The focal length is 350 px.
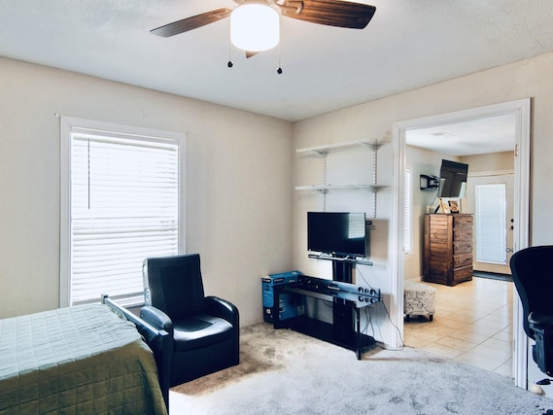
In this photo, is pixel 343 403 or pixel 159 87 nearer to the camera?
pixel 343 403

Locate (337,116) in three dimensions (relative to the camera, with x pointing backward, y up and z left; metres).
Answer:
(-4.15, 1.09, -0.73)

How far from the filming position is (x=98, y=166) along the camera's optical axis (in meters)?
3.10

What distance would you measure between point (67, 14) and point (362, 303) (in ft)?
10.7

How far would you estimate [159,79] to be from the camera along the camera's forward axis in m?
3.12

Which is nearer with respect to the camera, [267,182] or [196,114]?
[196,114]

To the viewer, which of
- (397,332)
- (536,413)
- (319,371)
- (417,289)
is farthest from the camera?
(417,289)

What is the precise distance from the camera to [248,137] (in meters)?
4.23

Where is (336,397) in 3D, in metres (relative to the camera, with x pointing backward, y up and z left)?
(-2.60, -1.42, -0.45)

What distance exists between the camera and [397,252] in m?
3.59

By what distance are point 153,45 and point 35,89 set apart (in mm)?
1118

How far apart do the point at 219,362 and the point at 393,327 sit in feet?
5.92

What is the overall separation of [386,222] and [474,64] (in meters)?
1.62

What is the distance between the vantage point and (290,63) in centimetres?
281

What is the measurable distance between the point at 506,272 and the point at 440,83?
221 inches

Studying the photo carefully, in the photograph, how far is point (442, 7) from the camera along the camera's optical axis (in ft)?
6.59

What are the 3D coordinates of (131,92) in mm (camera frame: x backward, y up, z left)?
(-3268, 1089, 1377)

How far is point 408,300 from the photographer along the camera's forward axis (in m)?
4.40

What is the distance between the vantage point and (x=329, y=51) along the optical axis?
8.48 feet

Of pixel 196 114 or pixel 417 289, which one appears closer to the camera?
pixel 196 114

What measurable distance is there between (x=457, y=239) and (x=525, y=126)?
4.24 m

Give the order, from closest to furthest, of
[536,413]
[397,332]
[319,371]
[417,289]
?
[536,413] → [319,371] → [397,332] → [417,289]

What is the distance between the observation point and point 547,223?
2650mm
